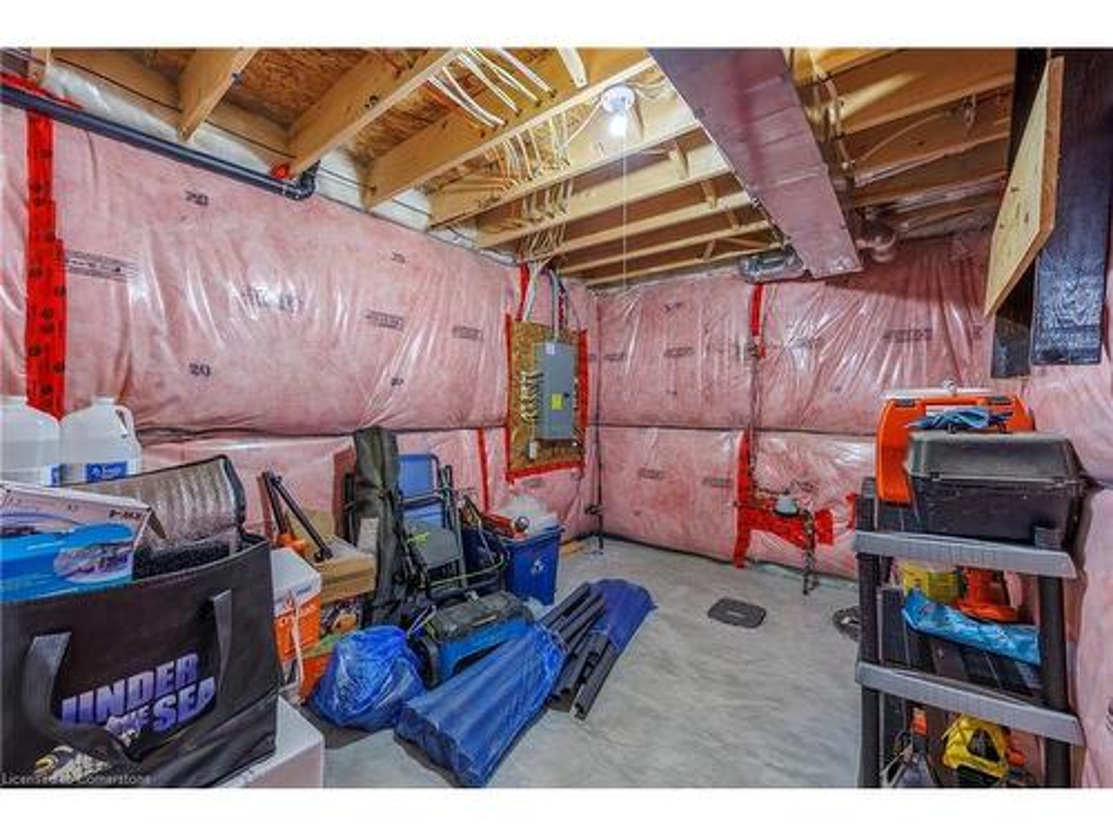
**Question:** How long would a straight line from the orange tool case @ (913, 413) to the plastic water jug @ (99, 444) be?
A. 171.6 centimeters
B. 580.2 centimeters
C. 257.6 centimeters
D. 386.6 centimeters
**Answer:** C

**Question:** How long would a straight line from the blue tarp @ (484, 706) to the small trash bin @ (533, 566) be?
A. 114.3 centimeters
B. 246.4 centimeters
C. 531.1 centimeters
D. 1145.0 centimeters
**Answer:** A

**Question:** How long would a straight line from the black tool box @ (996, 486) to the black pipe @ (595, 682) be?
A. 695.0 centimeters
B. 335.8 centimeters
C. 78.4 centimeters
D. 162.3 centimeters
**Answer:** D

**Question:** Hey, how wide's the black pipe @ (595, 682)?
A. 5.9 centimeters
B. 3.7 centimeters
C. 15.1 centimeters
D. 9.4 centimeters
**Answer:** A

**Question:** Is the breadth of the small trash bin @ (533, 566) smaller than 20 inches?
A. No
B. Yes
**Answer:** B

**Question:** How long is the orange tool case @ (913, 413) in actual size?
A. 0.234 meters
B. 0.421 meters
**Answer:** B

